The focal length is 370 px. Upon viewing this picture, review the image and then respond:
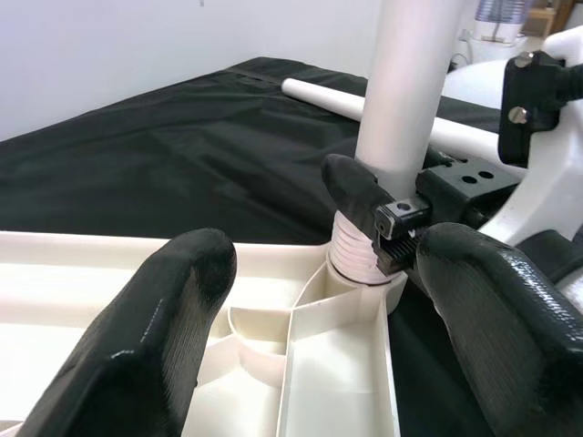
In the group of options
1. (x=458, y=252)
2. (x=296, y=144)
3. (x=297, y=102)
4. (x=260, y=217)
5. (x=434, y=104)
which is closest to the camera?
(x=458, y=252)

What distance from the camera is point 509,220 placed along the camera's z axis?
0.474 ft

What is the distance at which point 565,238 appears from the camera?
5.48 inches

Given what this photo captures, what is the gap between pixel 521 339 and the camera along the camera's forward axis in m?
0.062

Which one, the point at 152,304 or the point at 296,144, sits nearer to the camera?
the point at 152,304

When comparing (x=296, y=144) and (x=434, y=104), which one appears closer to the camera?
(x=434, y=104)

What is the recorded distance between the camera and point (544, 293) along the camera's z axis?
6.3cm

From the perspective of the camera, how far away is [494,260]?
0.236 ft

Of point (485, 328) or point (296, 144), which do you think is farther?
point (296, 144)

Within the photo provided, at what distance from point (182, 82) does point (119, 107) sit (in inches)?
6.08

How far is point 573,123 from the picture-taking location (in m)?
0.133

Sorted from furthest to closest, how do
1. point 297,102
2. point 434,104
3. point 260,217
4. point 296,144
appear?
point 297,102 → point 296,144 → point 260,217 → point 434,104

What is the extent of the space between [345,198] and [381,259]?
0.037m

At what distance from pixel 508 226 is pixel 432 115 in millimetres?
66

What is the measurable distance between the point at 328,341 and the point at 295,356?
2.1cm

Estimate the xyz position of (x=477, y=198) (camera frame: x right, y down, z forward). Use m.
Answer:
(0.080, -0.009, 0.158)

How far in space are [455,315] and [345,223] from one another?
0.422 ft

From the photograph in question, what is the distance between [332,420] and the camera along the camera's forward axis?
0.183 metres

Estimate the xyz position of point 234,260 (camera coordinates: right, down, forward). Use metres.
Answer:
(-0.015, 0.011, 0.099)

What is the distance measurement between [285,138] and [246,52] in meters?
0.403

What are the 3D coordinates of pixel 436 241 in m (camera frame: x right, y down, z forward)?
(0.036, 0.006, 0.091)

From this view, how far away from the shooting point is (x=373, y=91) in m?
0.182

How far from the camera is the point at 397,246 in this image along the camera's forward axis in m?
0.178
